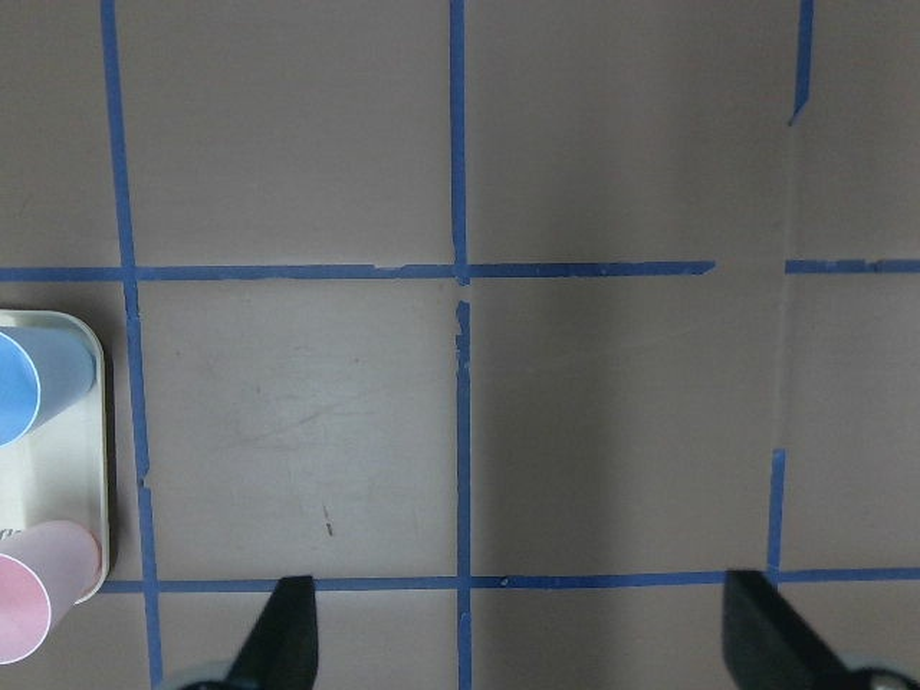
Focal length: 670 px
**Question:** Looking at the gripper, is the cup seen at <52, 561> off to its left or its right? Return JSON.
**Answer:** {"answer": "left"}

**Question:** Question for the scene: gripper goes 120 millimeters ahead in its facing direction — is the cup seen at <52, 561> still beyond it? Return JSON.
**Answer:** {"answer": true}

